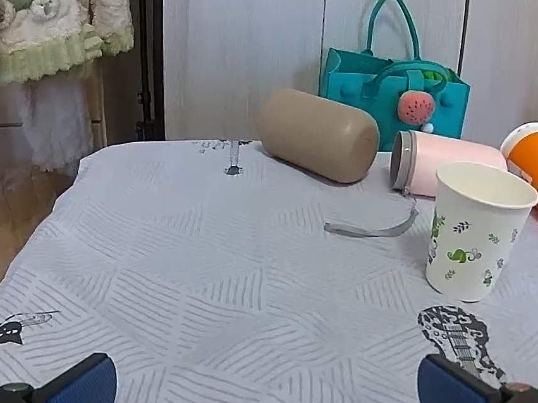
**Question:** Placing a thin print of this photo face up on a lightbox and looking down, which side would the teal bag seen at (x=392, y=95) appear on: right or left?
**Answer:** Right.

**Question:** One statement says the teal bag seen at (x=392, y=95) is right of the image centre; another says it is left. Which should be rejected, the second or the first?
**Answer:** The second.

